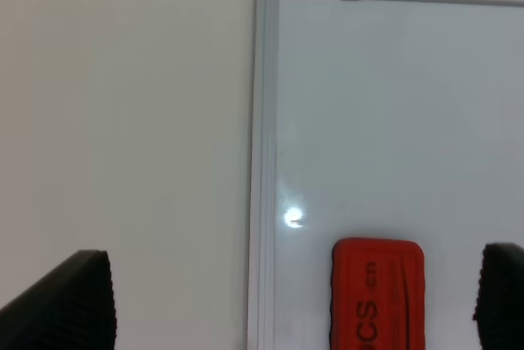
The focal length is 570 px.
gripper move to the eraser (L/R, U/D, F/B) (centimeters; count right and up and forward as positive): (5.8, -15.8, 18.5)
